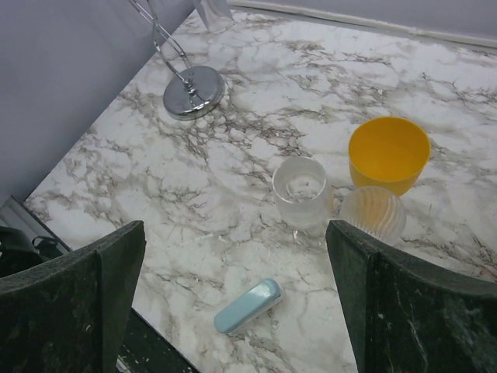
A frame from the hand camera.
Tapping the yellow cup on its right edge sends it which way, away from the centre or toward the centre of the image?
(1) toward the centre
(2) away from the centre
1
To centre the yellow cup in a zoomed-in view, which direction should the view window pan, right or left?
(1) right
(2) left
1
